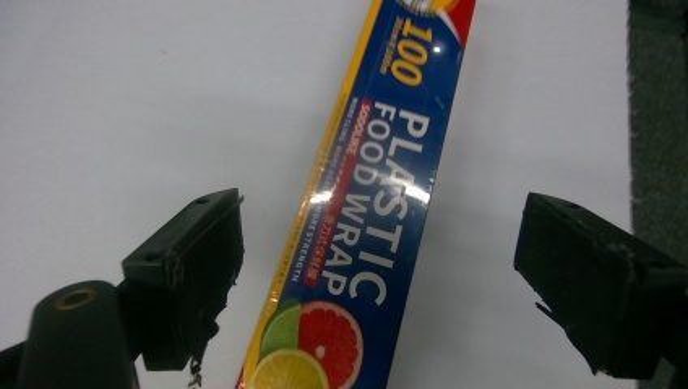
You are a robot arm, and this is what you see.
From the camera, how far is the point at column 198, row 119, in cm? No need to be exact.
About 22 cm from the camera.
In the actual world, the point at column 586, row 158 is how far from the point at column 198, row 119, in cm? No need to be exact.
My estimate is 24 cm.
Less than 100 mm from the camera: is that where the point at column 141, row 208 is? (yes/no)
No.
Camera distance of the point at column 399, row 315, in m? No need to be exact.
The camera is 0.13 m from the point at column 399, row 315.
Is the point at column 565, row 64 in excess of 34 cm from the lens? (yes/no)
No.
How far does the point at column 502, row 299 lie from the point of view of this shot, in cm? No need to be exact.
Close to 19 cm.
